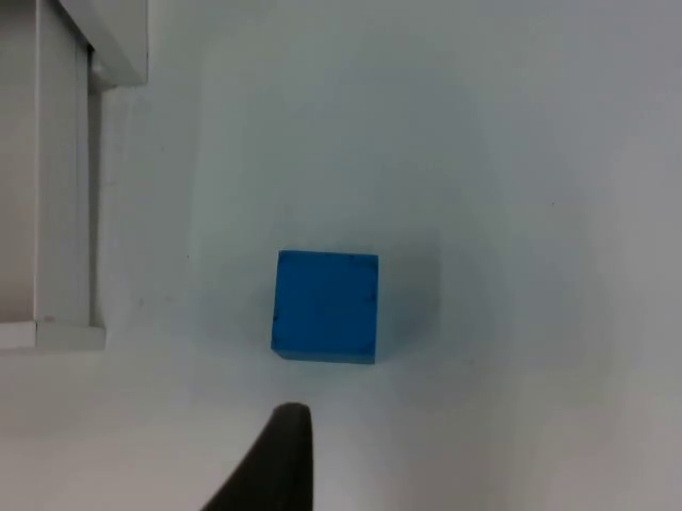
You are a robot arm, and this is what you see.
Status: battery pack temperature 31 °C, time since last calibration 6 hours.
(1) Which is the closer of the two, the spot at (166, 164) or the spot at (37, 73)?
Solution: The spot at (37, 73) is nearer the lens.
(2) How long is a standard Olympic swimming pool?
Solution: An Olympic swimming pool is 50 metres long.
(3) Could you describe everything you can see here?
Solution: A single blue block sits on a plain, pale surface, casting a soft shadow to its right. At the left edge there is part of a white, box-like structure with raised edges. A dark, blurry shape, probably part of the gripper, pokes in from the bottom.
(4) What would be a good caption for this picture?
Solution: A lone blue block rests on a pale surface beside a white box-like structure.
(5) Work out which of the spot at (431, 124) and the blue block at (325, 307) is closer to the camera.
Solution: It's the blue block at (325, 307).
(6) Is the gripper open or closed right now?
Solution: I can't tell from this view.
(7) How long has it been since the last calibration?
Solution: 6 hours
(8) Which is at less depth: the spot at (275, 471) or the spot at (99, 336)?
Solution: Looks like the spot at (275, 471).
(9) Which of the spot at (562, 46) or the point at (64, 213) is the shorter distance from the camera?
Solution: Looks like the point at (64, 213).
